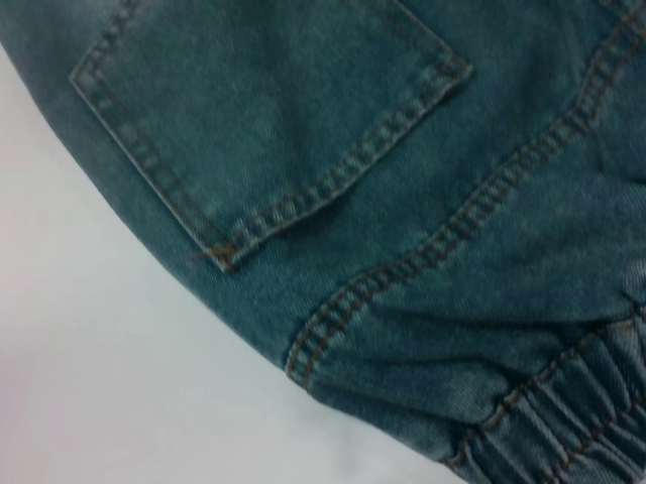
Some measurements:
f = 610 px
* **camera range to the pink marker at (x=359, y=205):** No pink marker in view.
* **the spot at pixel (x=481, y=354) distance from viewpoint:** 0.20 m.
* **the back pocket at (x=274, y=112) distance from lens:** 0.23 m.
